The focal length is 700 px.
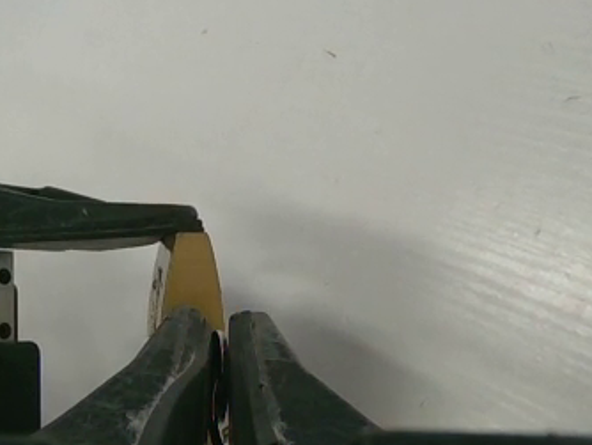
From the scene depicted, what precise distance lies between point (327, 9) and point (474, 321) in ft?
0.528

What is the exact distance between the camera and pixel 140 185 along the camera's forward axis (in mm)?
357

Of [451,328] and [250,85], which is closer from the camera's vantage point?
[451,328]

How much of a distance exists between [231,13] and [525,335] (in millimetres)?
223

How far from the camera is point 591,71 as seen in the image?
238 mm

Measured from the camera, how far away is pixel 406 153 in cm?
26.9

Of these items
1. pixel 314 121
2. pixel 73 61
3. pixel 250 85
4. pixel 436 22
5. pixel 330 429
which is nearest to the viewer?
pixel 330 429

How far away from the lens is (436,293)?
243 millimetres

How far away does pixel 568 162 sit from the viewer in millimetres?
232

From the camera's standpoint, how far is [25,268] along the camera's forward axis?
0.397 meters

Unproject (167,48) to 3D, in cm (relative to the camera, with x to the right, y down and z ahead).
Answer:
(-7.1, -9.6, 38.1)

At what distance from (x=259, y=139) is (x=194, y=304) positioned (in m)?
0.155

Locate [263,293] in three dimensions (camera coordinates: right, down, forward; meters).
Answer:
(-0.014, 0.029, 0.287)

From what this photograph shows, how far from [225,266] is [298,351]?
5.7 centimetres

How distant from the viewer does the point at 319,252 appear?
0.277m

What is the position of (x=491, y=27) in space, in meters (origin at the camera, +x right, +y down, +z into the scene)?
(0.072, -0.072, 0.265)

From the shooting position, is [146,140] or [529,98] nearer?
[529,98]

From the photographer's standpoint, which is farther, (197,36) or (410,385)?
(197,36)

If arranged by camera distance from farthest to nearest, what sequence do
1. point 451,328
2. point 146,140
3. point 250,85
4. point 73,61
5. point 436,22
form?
point 73,61 → point 146,140 → point 250,85 → point 436,22 → point 451,328

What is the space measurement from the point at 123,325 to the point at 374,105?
0.158m

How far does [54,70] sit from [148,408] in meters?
0.410

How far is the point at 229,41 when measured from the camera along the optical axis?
0.351 m

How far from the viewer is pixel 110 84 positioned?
404mm
